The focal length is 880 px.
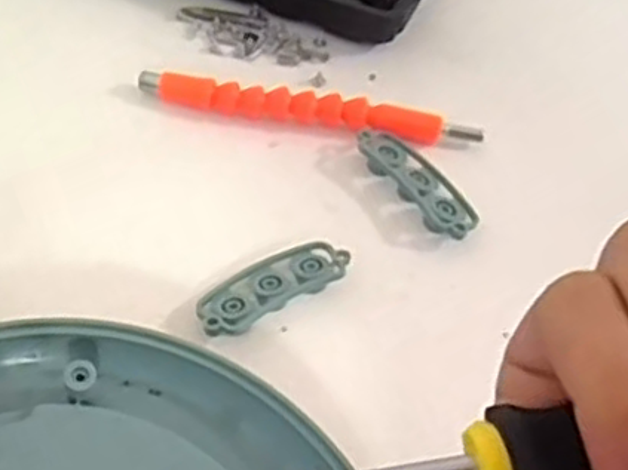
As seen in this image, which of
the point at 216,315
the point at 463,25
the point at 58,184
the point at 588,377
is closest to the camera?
the point at 588,377

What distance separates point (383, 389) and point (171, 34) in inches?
9.06

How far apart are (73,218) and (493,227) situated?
0.190 m

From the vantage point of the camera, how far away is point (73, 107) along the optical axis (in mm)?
434

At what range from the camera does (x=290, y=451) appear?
322 mm

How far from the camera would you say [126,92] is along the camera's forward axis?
1.438 feet

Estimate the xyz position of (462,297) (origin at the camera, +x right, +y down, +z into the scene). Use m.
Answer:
(0.060, 0.026, 0.386)

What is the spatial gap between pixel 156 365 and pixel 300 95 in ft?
0.536

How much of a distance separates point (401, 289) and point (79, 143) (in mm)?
168

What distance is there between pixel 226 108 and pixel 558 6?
22.9 cm

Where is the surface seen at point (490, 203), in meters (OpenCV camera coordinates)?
(0.078, -0.015, 0.423)

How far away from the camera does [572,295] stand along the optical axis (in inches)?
7.34

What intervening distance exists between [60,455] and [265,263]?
12.5cm

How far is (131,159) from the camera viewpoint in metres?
0.413

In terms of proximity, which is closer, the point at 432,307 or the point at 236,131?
the point at 432,307

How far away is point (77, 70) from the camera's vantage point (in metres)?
0.452

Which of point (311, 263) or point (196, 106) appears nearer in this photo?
point (311, 263)

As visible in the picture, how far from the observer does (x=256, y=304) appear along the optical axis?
37.1 cm

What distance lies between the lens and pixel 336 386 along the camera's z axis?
358 millimetres

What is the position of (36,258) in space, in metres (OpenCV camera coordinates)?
(-0.123, 0.011, 0.373)

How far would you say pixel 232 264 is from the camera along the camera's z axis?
1.278 ft

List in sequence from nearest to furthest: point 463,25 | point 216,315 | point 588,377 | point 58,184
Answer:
point 588,377
point 216,315
point 58,184
point 463,25

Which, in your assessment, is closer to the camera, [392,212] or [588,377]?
[588,377]
